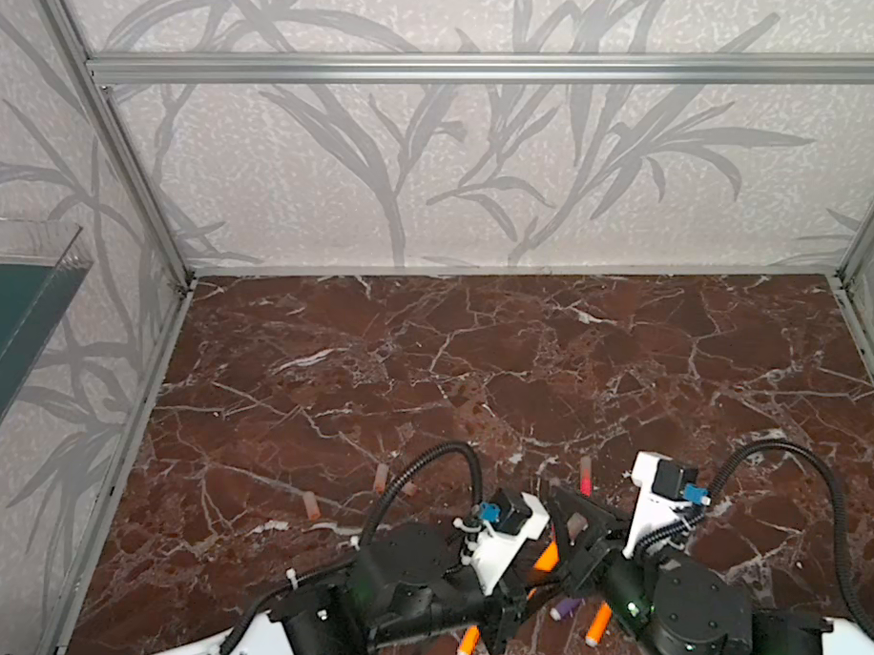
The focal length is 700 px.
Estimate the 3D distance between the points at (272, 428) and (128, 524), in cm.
22.4
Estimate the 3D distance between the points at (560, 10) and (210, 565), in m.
0.859
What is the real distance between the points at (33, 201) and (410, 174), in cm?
52.0
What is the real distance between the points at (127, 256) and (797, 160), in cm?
108.0
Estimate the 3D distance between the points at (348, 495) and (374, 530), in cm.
42.2
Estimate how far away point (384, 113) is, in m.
1.049
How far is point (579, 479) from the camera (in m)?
0.981
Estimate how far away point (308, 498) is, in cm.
95.7
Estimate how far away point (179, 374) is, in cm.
111.1
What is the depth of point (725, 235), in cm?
123.5
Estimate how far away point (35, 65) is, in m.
0.890
